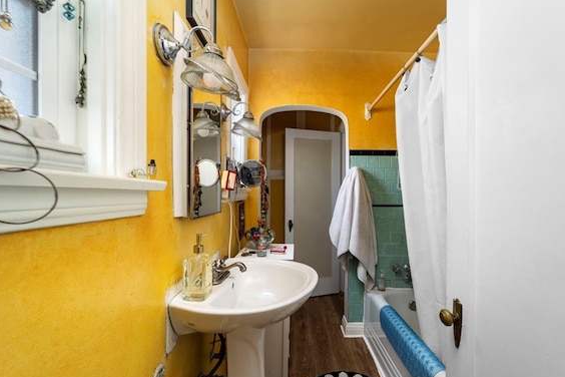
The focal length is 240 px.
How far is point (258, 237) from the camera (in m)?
1.621
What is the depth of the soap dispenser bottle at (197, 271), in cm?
82.2
